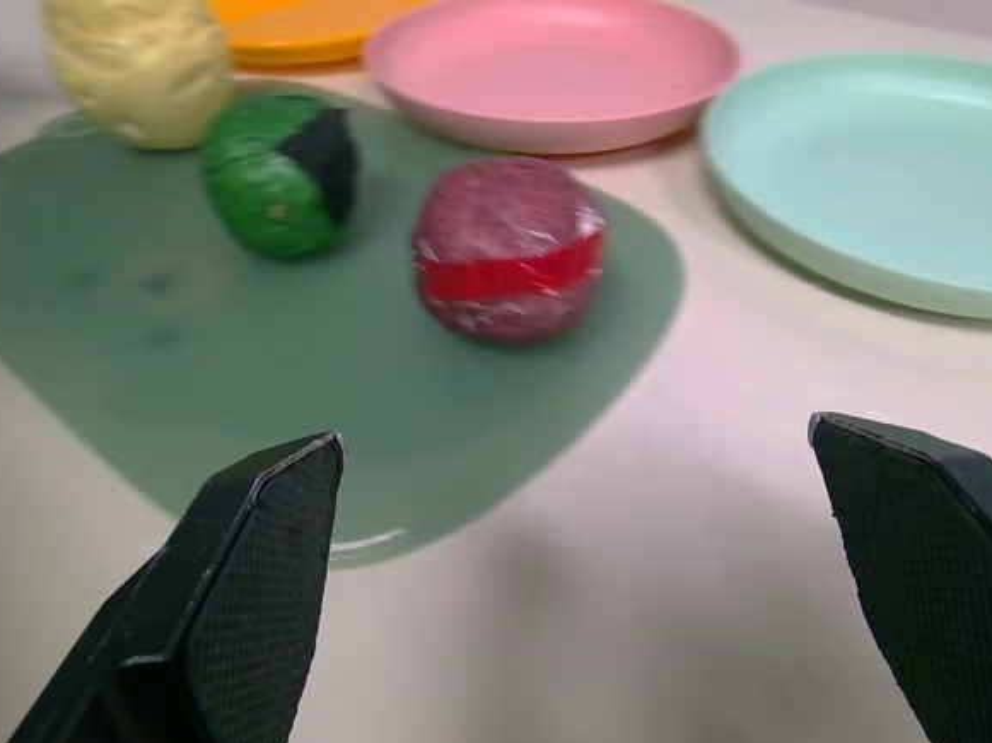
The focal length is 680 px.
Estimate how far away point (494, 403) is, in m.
0.210
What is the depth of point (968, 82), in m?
0.328
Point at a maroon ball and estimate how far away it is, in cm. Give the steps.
Position in the image: (507, 248)
Edges: (411, 241), (602, 258)
Size in the image = √((602 - 411)² + (258 - 241)²) = 192 px
Physical size ≈ 5.7 cm
Distance = focal length × physical size / size in the image = 680 × 5.7 / 192 = 20.2 cm
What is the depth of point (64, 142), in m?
0.335
